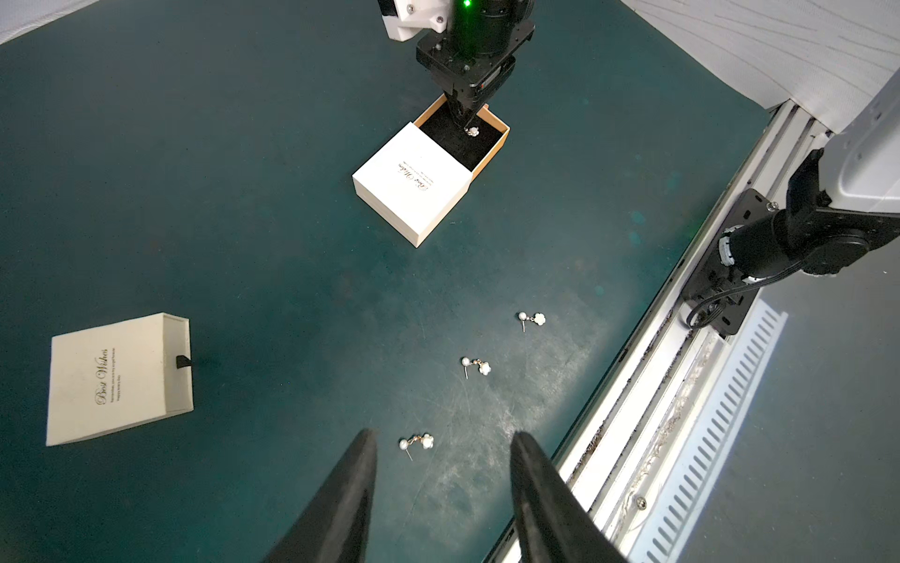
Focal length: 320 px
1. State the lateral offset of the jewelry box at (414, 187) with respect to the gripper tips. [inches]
1.2 in to the left.
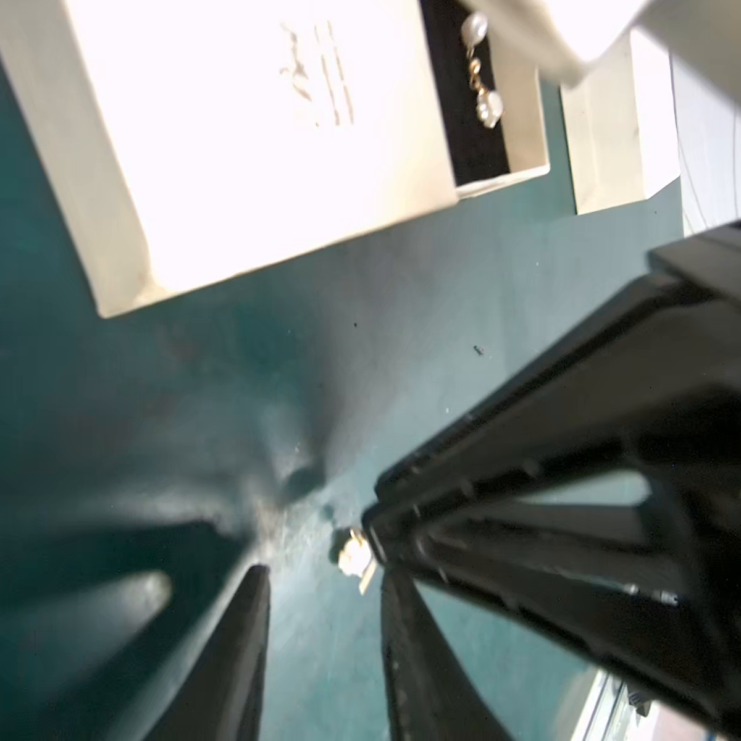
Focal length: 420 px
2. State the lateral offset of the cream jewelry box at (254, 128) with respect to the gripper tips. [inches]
0.5 in to the left.
